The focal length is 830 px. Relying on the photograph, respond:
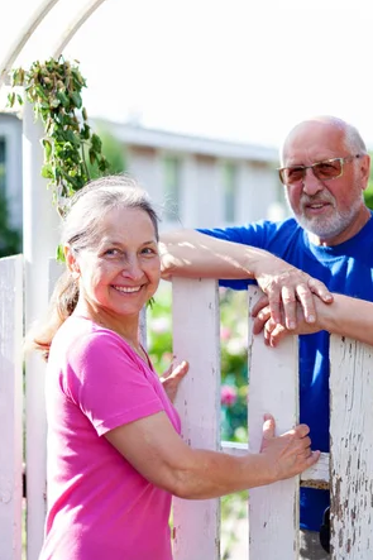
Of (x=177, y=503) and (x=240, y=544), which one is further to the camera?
(x=240, y=544)

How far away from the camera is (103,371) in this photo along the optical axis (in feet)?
5.84

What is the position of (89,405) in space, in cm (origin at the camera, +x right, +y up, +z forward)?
(-21, -27, 178)

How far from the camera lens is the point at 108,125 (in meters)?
15.7

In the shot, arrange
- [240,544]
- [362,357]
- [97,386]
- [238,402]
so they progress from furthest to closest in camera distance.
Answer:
1. [238,402]
2. [240,544]
3. [362,357]
4. [97,386]

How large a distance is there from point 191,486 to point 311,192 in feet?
3.13

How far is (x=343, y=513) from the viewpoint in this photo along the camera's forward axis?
85.6 inches

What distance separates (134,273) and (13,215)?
14105 mm

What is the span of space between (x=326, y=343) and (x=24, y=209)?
3.47ft

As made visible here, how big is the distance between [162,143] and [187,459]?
15652mm

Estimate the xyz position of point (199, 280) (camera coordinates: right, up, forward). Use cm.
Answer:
(3, 0, 229)

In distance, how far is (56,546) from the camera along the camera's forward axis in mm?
1900

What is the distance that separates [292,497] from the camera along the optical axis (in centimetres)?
224

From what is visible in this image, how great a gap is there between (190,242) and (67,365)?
608 mm

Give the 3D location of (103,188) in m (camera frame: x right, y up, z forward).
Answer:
(-0.20, 0.22, 2.00)

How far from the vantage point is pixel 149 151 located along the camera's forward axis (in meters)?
17.6

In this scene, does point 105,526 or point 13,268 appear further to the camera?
point 13,268

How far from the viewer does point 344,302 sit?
2037 millimetres

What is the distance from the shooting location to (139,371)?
6.06ft

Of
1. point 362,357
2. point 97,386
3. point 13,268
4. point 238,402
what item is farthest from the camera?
point 238,402

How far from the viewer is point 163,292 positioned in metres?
10.6

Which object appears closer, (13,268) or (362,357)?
(362,357)

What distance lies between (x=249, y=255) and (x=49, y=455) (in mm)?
717
